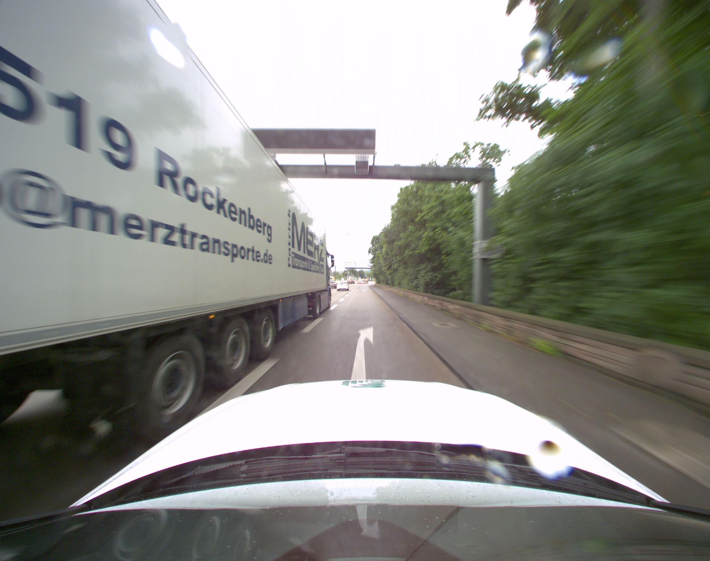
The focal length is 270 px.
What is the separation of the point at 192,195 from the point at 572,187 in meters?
6.14

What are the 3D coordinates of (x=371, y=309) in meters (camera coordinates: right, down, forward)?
(0.58, 1.56, 13.91)

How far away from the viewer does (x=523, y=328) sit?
587 cm

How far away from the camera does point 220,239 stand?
3.39 meters

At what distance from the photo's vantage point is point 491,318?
7304mm

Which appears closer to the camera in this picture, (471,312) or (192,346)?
(192,346)

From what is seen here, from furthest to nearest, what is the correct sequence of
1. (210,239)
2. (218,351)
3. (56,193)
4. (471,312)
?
(471,312)
(218,351)
(210,239)
(56,193)

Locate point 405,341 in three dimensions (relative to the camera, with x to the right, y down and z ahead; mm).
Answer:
(1123, 1522, 6508)

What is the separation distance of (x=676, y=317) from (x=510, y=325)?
9.32 ft

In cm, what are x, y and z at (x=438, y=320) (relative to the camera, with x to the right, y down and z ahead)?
(274, 143, 925)

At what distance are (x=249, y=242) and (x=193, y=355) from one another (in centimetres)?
196

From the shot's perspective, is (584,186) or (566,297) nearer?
(584,186)

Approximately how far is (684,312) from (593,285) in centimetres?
161

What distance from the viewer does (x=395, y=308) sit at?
13.6 metres

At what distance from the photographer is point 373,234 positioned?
6311 centimetres

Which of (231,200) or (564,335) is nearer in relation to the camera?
(231,200)

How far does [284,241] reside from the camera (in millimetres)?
6167

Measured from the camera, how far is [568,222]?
5.59 meters

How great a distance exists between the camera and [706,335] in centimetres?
333

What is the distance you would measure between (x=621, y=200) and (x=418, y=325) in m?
5.42

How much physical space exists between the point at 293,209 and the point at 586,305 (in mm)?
7020

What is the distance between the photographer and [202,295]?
3.00m

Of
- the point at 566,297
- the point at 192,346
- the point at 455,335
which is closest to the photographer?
the point at 192,346
